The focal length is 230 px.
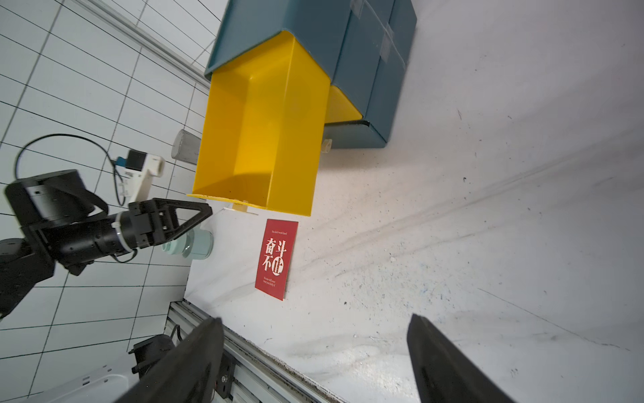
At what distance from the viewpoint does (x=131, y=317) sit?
2.184ft

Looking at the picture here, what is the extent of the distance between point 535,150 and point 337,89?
222 mm

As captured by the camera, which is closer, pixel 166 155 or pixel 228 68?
pixel 228 68

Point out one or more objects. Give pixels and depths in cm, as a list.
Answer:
- pale teal cup (190, 246): 61.6 cm
- postcard (277, 258): 45.6 cm

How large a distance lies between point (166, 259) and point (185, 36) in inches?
25.73

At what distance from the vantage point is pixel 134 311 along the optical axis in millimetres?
671

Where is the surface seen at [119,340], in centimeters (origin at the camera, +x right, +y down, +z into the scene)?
(-55.8, 37.0, 64.3)

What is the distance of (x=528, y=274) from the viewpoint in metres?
0.22

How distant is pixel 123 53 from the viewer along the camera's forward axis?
671 mm

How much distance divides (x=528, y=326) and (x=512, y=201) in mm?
115

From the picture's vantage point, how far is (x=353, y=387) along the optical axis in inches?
11.78

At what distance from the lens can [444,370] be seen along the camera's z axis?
7.0cm

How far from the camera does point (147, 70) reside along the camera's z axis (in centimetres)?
71.7

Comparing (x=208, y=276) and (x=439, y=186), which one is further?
(x=208, y=276)

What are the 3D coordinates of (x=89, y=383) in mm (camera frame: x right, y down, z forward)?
(-370, 278, 369)

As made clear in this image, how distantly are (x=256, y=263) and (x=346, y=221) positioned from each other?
23.9cm

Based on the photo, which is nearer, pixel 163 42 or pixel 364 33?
pixel 364 33

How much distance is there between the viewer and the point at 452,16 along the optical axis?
1.119 feet
